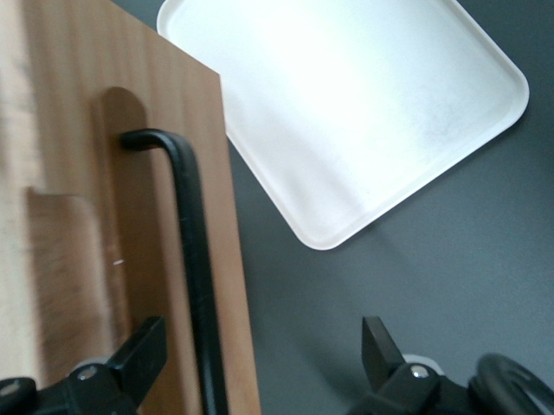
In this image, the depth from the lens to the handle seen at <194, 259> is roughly 15 centimeters.
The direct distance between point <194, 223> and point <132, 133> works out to 5 centimeters.
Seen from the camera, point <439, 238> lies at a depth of 34 centimeters.
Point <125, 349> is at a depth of 11 centimeters.
